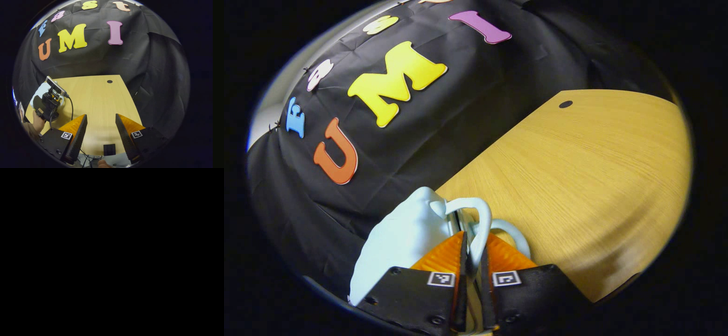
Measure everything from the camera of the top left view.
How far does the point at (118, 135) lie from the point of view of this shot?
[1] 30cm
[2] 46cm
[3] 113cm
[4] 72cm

[1] 30cm

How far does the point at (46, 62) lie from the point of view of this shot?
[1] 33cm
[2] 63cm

[2] 63cm

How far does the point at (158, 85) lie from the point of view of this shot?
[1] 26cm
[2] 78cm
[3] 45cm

[2] 78cm

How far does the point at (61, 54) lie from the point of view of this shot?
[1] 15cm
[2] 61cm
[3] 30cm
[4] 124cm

[2] 61cm

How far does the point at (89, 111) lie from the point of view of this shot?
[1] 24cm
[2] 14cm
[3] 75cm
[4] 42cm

[4] 42cm

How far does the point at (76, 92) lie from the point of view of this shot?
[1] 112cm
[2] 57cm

[2] 57cm

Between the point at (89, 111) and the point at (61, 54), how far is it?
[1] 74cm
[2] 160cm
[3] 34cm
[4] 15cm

[1] 74cm

